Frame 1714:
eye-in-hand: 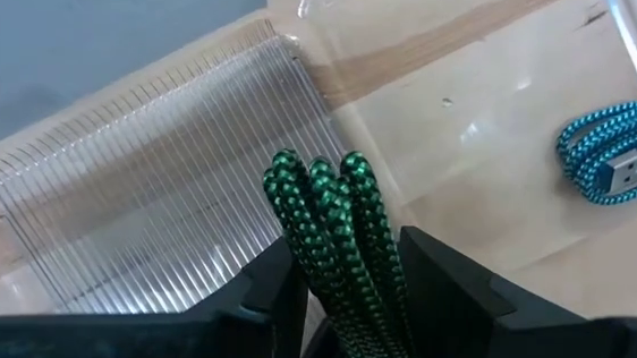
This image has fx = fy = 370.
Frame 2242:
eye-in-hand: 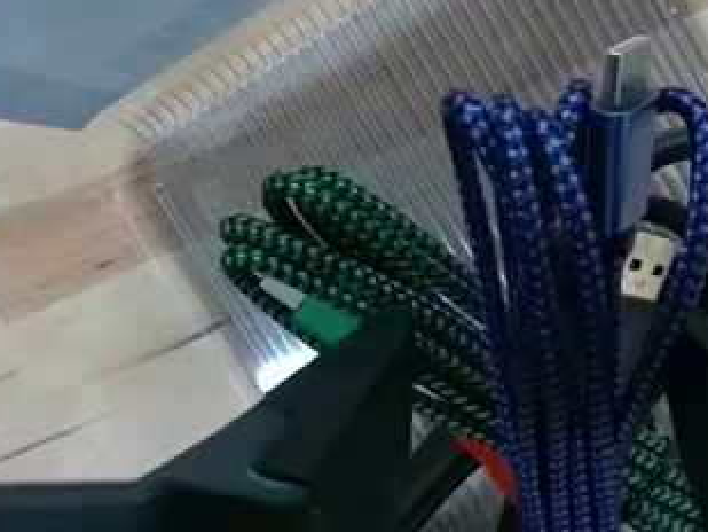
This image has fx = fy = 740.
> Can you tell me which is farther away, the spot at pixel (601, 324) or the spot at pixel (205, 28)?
The spot at pixel (205, 28).
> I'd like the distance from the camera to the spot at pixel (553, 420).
10.6 centimetres.
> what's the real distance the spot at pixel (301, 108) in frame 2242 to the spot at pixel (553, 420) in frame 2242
9.1 centimetres.
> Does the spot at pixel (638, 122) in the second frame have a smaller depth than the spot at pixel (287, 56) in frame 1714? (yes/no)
Yes.
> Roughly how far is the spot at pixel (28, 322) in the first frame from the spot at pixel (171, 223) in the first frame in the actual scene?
11.1 centimetres.
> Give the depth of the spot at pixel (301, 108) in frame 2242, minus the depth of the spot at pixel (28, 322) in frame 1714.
12.9 centimetres.
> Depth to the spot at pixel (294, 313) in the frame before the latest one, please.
8.0 centimetres.
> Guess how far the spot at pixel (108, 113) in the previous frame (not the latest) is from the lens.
13.9 centimetres.
